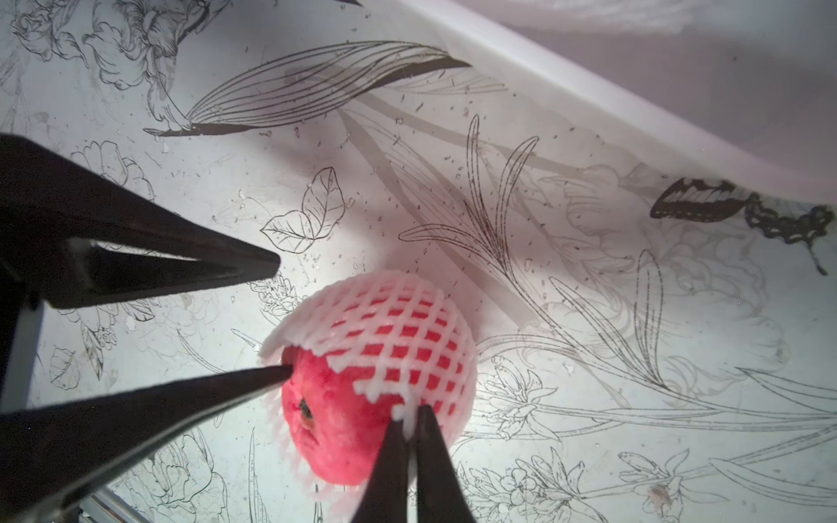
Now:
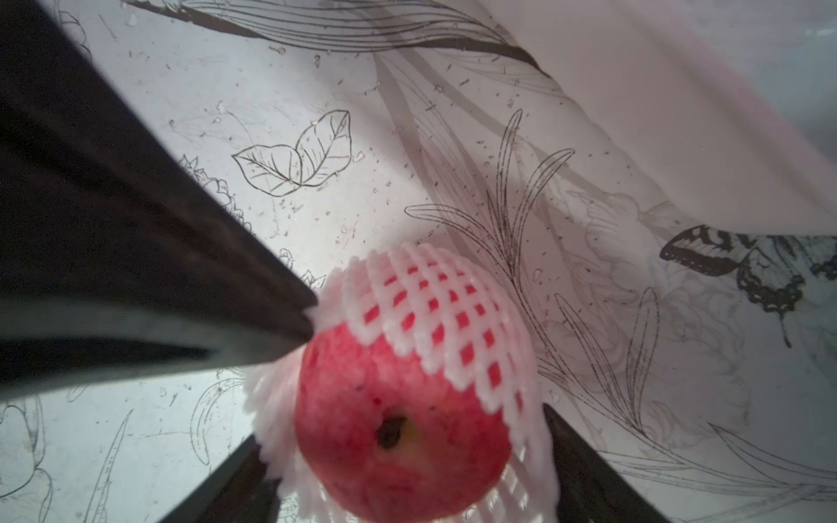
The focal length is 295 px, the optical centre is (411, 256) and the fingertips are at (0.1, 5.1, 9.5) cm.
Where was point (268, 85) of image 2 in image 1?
[268, 166]
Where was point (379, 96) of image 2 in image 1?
[352, 146]
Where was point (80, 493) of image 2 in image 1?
[241, 485]
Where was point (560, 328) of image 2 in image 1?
[561, 307]
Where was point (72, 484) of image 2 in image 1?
[235, 480]
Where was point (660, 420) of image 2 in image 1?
[681, 372]
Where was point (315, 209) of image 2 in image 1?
[330, 255]
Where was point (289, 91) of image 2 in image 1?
[284, 165]
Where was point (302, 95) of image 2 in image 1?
[294, 165]
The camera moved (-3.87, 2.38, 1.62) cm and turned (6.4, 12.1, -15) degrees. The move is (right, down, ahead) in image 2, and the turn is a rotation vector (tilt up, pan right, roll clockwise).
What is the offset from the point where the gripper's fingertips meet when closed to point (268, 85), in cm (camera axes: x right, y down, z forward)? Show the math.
Match in image 1: (268, 166)
Lens distortion: small, but non-square pixels can throw off triangulation
Estimated depth: about 15.6 cm
Right of the camera: about -7.6 cm
Down from the camera: about -8.4 cm
Offset = (right, down, depth) - fingertips = (-7.6, -8.4, 15.6) - (0.1, 5.1, 9.5) = (-7.7, -13.5, 6.1) cm
Would closing now pinch that exact spot? no
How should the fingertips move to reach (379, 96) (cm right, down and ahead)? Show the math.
Match in image 1: (352, 146)
Lens distortion: small
With the camera's turn undone = (352, 146) rotated by (-6.4, -12.1, 15) degrees = (315, 157)
Disparity in x = 315 - 379 = -64 px
Pixels from centre = 315 - 411 = -96 px
Depth = (focal length * move right - pixels from centre * move ahead) / disparity = (295 * (-3.87) - (-96) * 1.62) / (-64) = (-1141.65 - (-155.52)) / (-64) = -986.13 / (-64) = 15.4 cm
Right of the camera: about -1.7 cm
Down from the camera: about -7.8 cm
Offset = (right, down, depth) - fingertips = (-1.7, -7.8, 15.4) - (0.1, 5.1, 9.5) = (-1.8, -12.9, 5.9) cm
Would closing now pinch that exact spot? no
